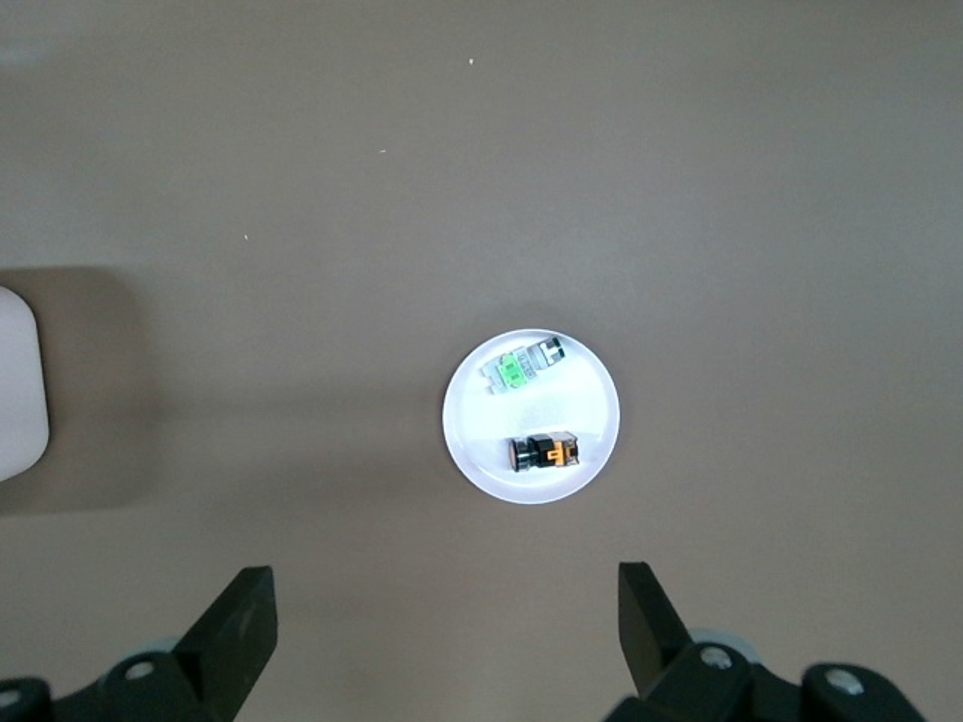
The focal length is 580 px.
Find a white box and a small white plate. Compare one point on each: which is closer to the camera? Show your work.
White box: at (17, 382), depth: about 55.2 cm
Small white plate: at (583, 396), depth: about 62.0 cm
Depths: 55.2 < 62.0
Closer to the camera: white box
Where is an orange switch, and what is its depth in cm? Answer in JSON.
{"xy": [545, 450], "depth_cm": 59.1}
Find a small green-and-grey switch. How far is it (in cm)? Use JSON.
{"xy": [522, 367], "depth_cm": 58.9}
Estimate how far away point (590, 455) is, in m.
0.620
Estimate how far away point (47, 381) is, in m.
0.605
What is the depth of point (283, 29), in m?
0.584
